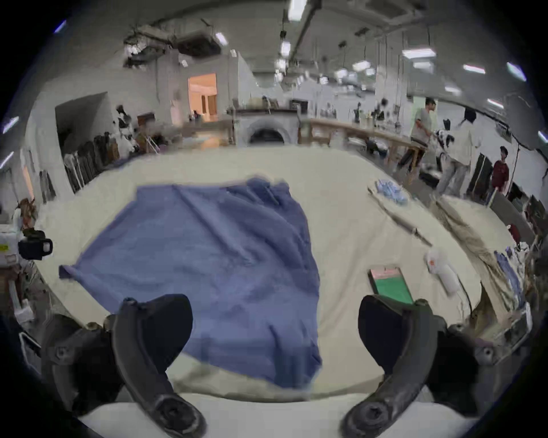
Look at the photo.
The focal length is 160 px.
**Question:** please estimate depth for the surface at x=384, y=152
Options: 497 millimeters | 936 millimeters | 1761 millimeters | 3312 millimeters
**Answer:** 3312 millimeters

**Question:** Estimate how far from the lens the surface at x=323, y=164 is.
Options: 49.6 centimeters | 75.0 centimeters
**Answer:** 75.0 centimeters

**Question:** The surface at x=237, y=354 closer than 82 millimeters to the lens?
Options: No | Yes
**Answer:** No

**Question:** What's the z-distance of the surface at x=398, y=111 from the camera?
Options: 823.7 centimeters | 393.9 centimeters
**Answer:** 393.9 centimeters

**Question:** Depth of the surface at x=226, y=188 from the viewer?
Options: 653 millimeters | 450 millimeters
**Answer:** 450 millimeters

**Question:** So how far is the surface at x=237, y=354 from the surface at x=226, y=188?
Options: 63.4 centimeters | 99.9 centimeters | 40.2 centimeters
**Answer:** 40.2 centimeters

